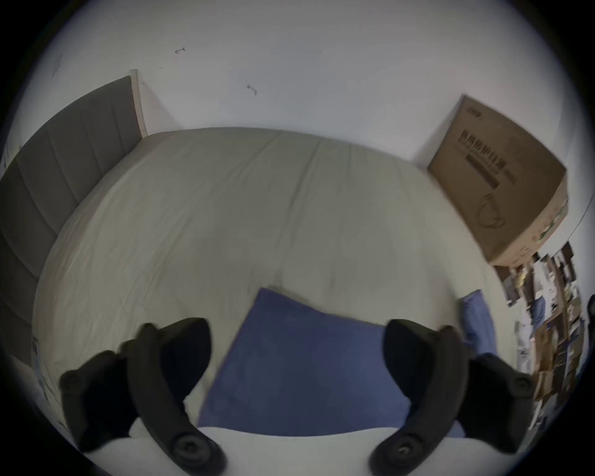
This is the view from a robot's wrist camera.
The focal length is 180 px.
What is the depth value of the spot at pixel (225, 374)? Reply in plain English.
The spot at pixel (225, 374) lies at roughly 16.1 cm from the camera.

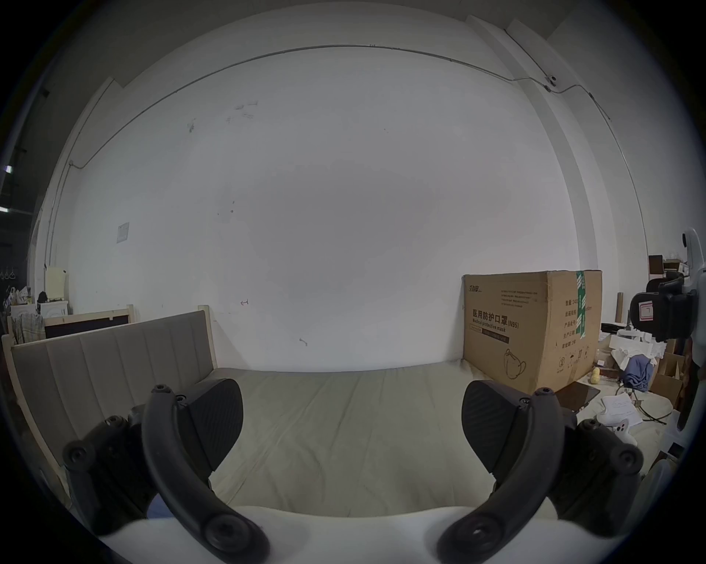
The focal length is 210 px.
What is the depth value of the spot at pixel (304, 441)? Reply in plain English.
The spot at pixel (304, 441) lies at roughly 49.9 cm from the camera.

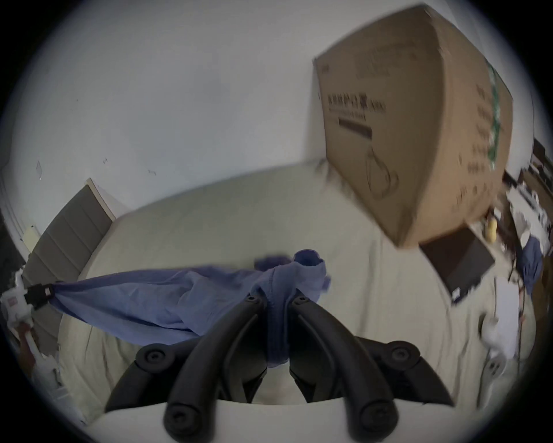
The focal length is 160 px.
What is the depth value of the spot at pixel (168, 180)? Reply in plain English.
The spot at pixel (168, 180) lies at roughly 76.0 cm from the camera.

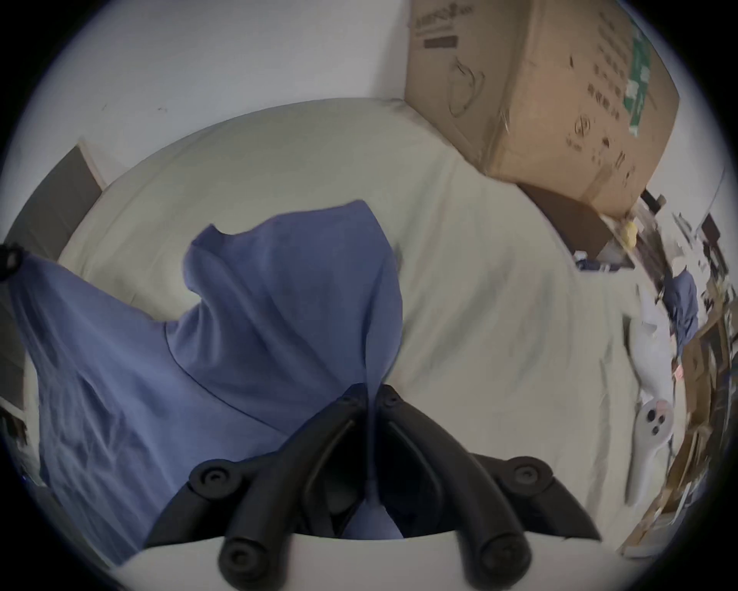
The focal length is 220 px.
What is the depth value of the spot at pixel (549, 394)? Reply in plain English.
The spot at pixel (549, 394) lies at roughly 11.0 cm from the camera.

